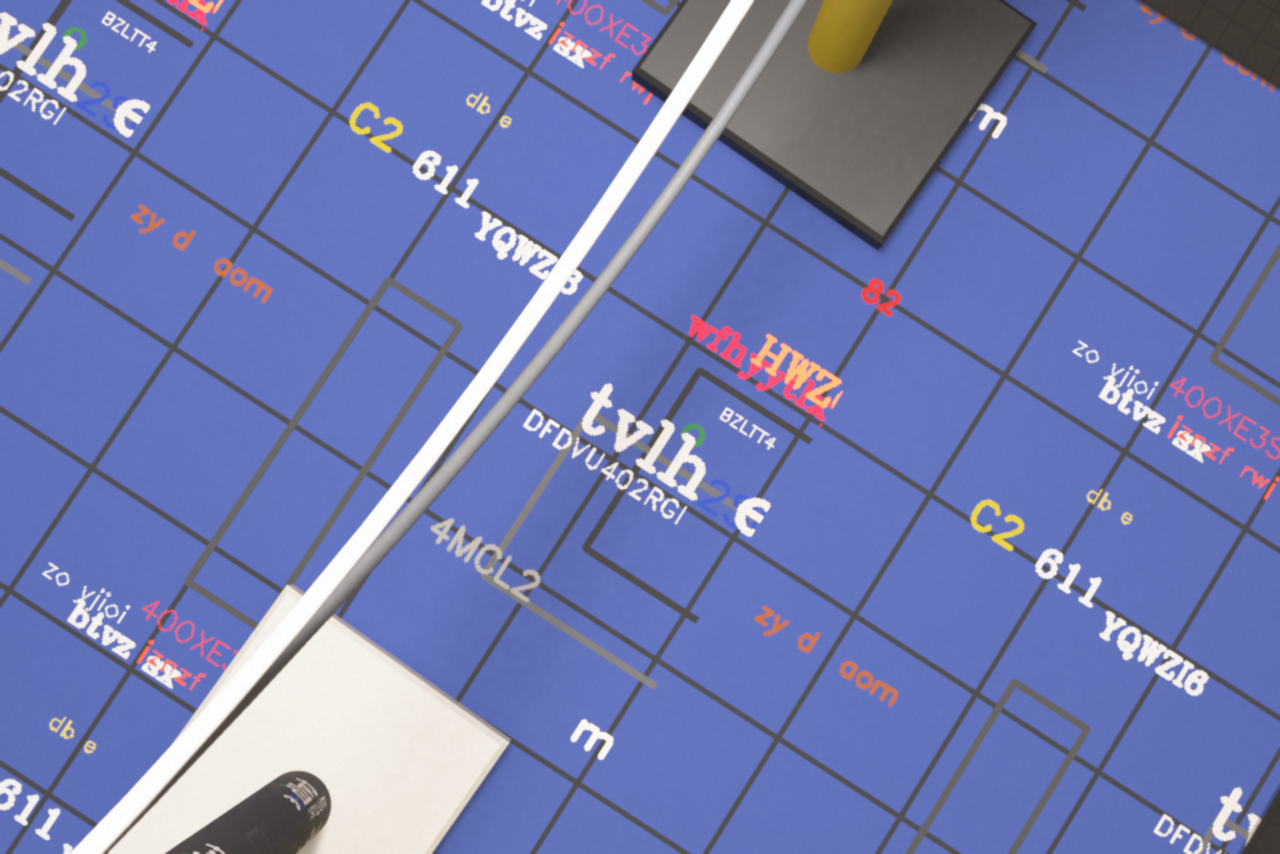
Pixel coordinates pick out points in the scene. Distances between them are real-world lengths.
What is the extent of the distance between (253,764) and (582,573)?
12.8 centimetres

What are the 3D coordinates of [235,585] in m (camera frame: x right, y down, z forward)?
(-0.140, 0.055, 0.571)

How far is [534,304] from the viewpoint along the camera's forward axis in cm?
29.7

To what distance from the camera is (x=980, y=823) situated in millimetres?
571

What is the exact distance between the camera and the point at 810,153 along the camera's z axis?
573 millimetres

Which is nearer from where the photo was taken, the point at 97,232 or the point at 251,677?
the point at 251,677

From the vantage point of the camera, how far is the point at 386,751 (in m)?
0.553

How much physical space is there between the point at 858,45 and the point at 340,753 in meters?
0.293

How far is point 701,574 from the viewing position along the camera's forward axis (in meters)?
0.575

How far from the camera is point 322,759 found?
1.811 ft

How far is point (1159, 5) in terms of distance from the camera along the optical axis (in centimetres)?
134.1

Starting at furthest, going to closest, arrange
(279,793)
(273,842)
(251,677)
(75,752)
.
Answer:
(75,752), (279,793), (273,842), (251,677)

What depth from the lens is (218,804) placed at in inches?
21.65

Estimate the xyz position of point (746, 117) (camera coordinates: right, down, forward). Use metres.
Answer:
(0.037, -0.108, 0.574)

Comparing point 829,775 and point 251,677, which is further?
point 829,775

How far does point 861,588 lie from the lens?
1.891ft

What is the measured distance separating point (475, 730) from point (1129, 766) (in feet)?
0.746

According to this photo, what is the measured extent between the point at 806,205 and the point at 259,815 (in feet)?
0.919

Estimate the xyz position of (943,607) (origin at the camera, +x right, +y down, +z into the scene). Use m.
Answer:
(0.106, 0.063, 0.577)

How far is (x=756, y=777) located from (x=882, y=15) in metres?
0.259

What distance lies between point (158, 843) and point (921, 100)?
36.3 cm

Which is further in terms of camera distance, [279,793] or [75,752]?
[75,752]

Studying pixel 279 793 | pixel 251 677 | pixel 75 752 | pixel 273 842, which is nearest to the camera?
pixel 251 677
